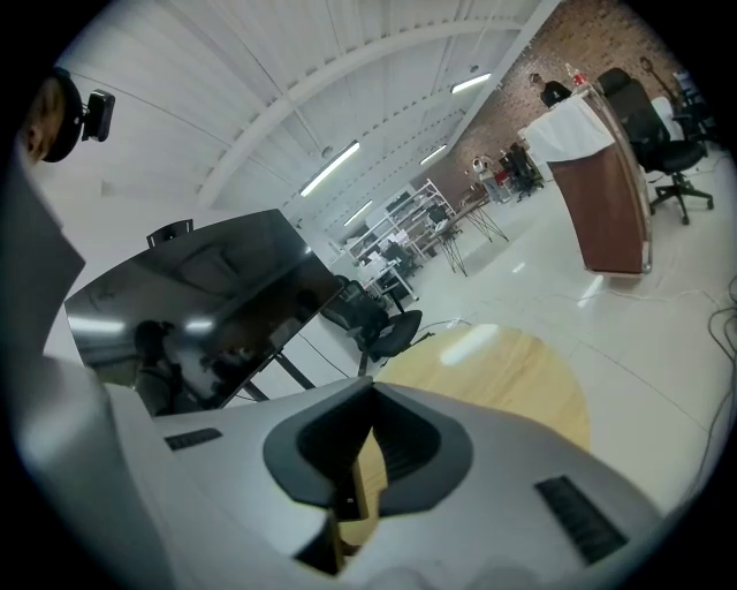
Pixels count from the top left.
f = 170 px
The spot at <460, 287> to the table at <508, 370>, how far?

roughly 2.01 m

The spot at <506, 263> to the spot at <310, 182>, how far?

roughly 2.69 m

The spot at <372, 229> to the spot at <443, 157>, how far?

roughly 2.66 m

The spot at <476, 183> to the spot at <420, 309>, how far?

roughly 3.57 m

Report the depth value at the spot at <420, 309>.

roughly 2.37 m

